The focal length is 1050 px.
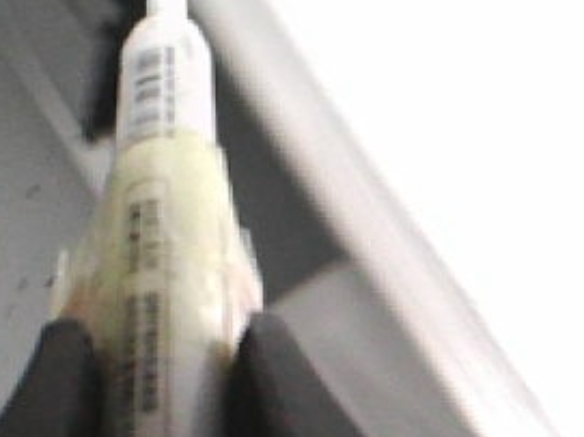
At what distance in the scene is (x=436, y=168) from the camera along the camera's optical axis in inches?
10.98

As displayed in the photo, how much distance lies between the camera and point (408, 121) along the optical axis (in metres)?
0.279

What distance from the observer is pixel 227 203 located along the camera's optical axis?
0.138 meters

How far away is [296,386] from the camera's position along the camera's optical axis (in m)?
0.097

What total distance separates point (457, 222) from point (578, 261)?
1.17 inches

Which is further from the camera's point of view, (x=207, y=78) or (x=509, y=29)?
(x=509, y=29)

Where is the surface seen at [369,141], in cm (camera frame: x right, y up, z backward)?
(2.1, 2.1, -28.5)

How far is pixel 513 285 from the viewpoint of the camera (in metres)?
0.278

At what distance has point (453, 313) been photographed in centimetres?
28.5

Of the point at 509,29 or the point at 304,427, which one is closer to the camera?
the point at 304,427

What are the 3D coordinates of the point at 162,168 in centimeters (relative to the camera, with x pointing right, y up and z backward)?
(-1.6, 0.6, -13.4)

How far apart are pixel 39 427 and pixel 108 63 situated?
44.9 cm

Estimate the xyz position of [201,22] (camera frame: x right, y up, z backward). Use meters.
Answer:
(-0.025, 0.055, -0.294)

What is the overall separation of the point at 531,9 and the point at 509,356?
88mm

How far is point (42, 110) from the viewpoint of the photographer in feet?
3.577

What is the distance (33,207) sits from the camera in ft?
3.500

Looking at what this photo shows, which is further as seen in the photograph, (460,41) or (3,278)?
(3,278)

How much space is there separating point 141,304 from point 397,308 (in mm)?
182

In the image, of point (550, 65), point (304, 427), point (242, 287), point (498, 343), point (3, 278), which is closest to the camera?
point (304, 427)

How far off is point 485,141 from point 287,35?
0.196 feet

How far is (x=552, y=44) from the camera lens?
259 mm

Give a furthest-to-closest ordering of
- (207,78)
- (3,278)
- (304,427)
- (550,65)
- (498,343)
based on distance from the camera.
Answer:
(3,278) > (498,343) > (550,65) > (207,78) > (304,427)

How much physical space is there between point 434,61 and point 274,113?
0.150 ft
